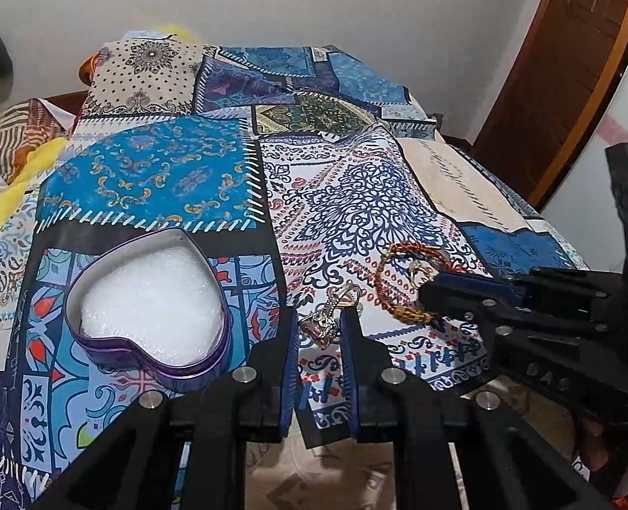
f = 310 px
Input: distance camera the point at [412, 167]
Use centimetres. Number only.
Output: 32.2
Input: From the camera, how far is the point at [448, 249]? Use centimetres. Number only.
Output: 22.8
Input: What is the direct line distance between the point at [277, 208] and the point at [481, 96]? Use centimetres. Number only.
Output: 225.9
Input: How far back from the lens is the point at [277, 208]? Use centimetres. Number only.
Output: 27.7
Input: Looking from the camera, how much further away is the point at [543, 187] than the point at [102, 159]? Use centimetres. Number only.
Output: 78.7
